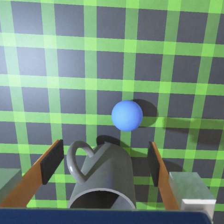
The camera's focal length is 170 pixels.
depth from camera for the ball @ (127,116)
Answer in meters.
The depth is 0.207 meters.

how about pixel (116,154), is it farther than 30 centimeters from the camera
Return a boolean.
false

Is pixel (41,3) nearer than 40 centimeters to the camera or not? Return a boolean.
true

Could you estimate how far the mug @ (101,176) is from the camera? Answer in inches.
It's about 7.4 inches away.

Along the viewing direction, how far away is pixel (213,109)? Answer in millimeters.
The depth is 240 millimeters.

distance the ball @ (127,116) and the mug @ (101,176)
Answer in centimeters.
Estimated: 7.5 centimeters.

